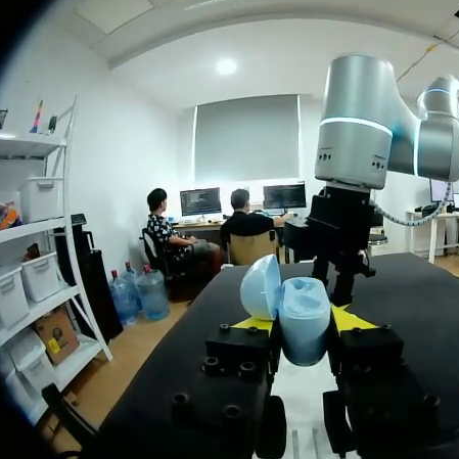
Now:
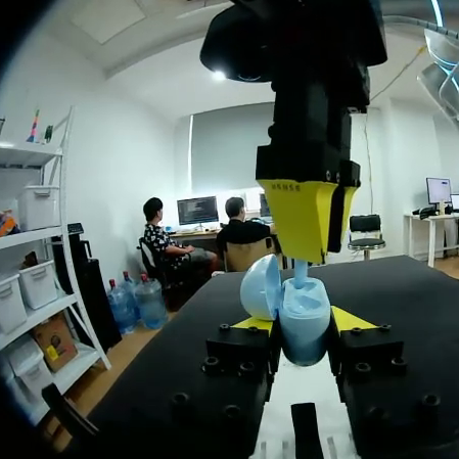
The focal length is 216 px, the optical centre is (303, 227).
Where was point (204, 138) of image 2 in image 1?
[209, 129]
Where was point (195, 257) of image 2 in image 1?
[198, 248]
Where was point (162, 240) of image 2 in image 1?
[165, 231]
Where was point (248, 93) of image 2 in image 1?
[252, 86]
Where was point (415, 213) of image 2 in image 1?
[417, 210]
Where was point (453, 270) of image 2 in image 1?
[453, 268]
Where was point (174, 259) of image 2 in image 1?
[177, 250]
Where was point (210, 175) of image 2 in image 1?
[213, 166]
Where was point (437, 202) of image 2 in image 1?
[439, 201]
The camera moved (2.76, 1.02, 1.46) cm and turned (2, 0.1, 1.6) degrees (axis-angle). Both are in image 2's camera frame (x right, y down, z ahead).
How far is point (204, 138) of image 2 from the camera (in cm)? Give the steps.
Same point in image 1: (209, 129)
Lens distortion: too large to triangulate
Depth by eye ≈ 270.3 cm
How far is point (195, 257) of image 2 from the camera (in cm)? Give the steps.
Same point in image 1: (198, 248)
Lens distortion: too large to triangulate
Depth by eye ≈ 189.4 cm
